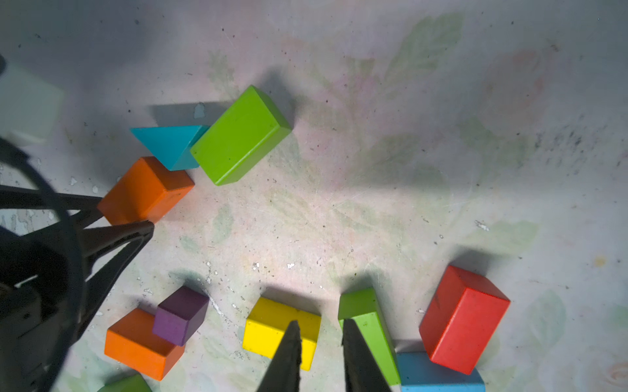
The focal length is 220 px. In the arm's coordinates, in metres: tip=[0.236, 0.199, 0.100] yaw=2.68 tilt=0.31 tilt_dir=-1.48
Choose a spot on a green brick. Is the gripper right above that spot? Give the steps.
Green brick: pixel (241, 135)
Where the gripper would land: (334, 244)
Offset right in the picture ≈ -0.059 m
Offset up in the picture ≈ 0.078 m
Picture right, in the arm's axes = (cos(yaw), sin(yaw)) = (cos(2.68), sin(2.68)) = (-0.895, 0.445)
Picture up, in the arm's axes = (-sin(yaw), cos(yaw)) = (-0.445, -0.895)
Move = offset right × picture right + offset up × picture up = -0.059 × (-0.895, 0.445) + 0.078 × (-0.445, -0.895) = (0.018, -0.096) m
Goal = tip + move = (0.236, 0.199) + (0.018, -0.096) = (0.254, 0.103) m
Length of the move = √(0.018² + (-0.096)²) = 0.098 m
Lined up (within 0.02 m)? 0.098 ≥ 0.02, so no
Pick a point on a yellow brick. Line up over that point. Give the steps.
Yellow brick: pixel (271, 332)
Where the gripper would land: (334, 244)
Offset right in the picture ≈ -0.044 m
Offset up in the picture ≈ -0.061 m
Picture right, in the arm's axes = (cos(yaw), sin(yaw)) = (cos(2.68), sin(2.68)) = (-0.895, 0.445)
Picture up, in the arm's axes = (-sin(yaw), cos(yaw)) = (-0.445, -0.895)
Move = offset right × picture right + offset up × picture up = -0.044 × (-0.895, 0.445) + (-0.061) × (-0.445, -0.895) = (0.067, 0.035) m
Goal = tip + move = (0.236, 0.199) + (0.067, 0.035) = (0.303, 0.234) m
Length of the move = √(0.067² + 0.035²) = 0.076 m
Lined up before the move (within 0.02 m)? 0.076 ≥ 0.02, so no
